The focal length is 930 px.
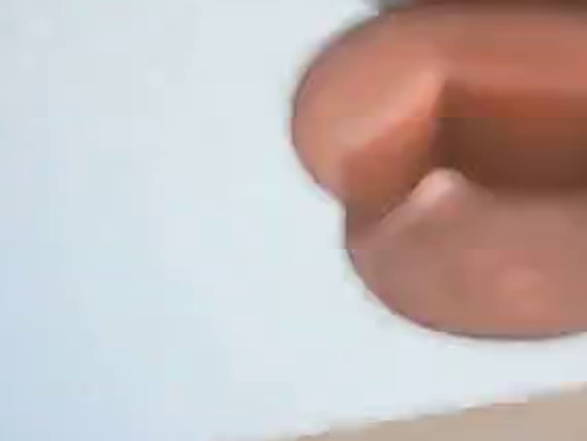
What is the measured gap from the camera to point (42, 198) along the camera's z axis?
24.9cm

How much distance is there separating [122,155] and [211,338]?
58 millimetres

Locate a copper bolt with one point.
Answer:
[505, 132]

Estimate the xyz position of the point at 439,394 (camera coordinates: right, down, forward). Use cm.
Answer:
(4.0, 4.7, 26.2)

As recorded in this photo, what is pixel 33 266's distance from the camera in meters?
0.257

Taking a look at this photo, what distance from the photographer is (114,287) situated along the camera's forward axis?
0.258 m

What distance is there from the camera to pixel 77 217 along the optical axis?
9.85 inches

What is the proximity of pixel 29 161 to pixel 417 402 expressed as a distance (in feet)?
0.409

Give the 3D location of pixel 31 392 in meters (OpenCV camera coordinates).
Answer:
(-0.074, 0.049, 0.265)

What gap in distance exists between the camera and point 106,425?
0.882 feet

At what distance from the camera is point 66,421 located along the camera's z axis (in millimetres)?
266

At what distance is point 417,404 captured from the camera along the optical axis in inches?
10.43

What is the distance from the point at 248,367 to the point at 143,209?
55mm

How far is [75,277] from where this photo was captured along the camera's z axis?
0.845ft
